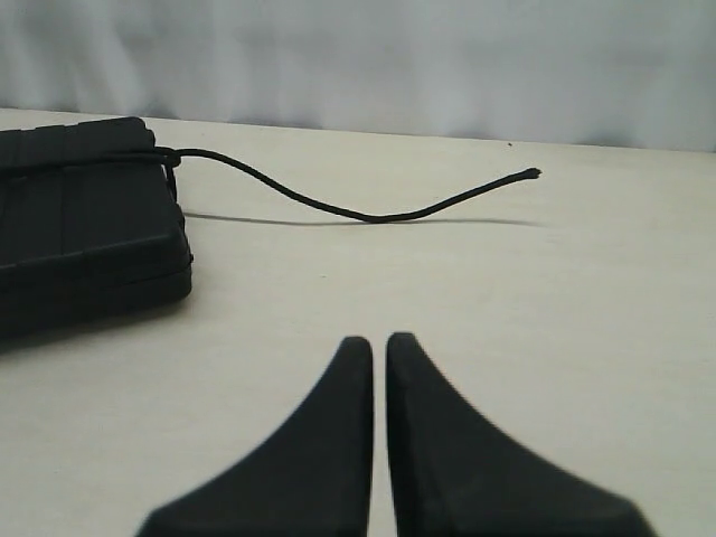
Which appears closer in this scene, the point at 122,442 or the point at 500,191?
the point at 122,442

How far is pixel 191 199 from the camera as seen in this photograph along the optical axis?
0.55 metres

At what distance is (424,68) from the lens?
68.5cm

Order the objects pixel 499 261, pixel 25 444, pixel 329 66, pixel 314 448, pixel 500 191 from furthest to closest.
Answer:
pixel 329 66 > pixel 500 191 > pixel 499 261 > pixel 25 444 > pixel 314 448

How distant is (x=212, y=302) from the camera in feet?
1.39

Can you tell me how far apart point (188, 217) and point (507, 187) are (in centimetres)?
34.3

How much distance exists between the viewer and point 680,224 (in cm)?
56.8

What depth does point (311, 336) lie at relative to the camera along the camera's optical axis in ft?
1.30

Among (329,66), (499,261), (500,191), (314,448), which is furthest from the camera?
(329,66)

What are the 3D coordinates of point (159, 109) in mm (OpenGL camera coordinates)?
(-264, 184, -741)

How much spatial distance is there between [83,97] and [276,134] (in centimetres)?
26.8

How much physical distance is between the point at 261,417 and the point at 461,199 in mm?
319

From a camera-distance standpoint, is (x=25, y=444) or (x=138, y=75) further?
(x=138, y=75)

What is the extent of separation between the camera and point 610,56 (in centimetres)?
65.6

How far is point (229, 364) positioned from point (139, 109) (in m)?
0.50

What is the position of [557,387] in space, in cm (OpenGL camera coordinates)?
(13.4, -9.4, -37.0)

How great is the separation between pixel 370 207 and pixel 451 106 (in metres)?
0.23

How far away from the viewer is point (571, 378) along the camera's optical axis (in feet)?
1.24

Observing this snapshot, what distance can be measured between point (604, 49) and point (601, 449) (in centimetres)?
49.8

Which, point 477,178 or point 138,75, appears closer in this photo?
point 477,178

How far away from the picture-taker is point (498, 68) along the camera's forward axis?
0.68 meters

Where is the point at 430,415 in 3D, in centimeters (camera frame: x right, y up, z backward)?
(1.1, -2.5, -8.1)

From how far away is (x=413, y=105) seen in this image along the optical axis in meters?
0.71
